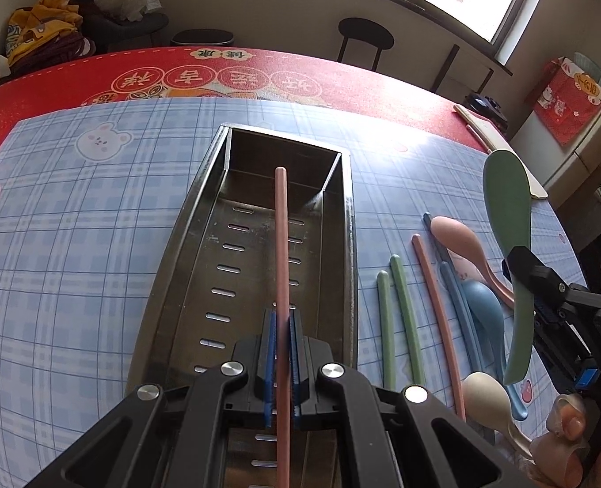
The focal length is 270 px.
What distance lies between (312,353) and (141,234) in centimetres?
14.0

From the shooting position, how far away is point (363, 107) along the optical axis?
336 millimetres

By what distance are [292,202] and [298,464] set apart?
17.7 centimetres

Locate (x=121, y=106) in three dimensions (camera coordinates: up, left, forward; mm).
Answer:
(154, 195, 225)

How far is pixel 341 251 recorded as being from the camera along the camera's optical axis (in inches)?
5.91

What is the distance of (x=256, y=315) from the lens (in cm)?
15.3

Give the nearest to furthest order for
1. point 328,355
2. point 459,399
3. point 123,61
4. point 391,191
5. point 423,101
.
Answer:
point 328,355
point 459,399
point 391,191
point 123,61
point 423,101

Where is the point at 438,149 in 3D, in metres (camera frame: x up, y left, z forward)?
(0.135, -0.200, 0.338)

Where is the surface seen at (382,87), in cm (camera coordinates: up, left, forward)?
(27.8, -15.0, 41.2)

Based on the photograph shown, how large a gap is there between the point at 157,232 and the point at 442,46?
1.544 metres

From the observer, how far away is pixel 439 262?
0.716 ft

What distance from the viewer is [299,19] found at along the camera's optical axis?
32.82 inches

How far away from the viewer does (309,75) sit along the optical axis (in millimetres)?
357

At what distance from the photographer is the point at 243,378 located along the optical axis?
0.069 metres

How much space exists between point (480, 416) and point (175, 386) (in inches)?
8.20

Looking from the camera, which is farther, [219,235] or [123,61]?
[123,61]

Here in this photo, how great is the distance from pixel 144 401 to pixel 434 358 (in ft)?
0.604

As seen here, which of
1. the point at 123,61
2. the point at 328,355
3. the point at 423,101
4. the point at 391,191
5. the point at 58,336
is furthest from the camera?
the point at 423,101

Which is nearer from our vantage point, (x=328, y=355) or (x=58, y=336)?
(x=328, y=355)

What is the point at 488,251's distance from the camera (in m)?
0.250

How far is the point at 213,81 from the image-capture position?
28.9cm

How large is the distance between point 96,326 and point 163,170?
0.426 ft

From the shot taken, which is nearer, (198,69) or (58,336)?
(58,336)
